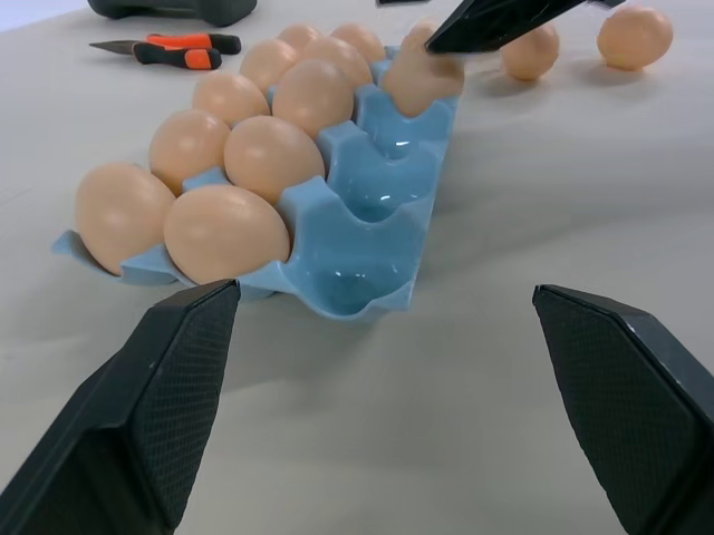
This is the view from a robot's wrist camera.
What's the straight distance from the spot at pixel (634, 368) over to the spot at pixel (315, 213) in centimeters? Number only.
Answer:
12.6
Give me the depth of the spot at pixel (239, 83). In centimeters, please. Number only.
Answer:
21.5
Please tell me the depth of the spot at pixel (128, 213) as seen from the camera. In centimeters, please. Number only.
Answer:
17.6
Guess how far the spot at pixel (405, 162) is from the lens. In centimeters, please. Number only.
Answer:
21.3
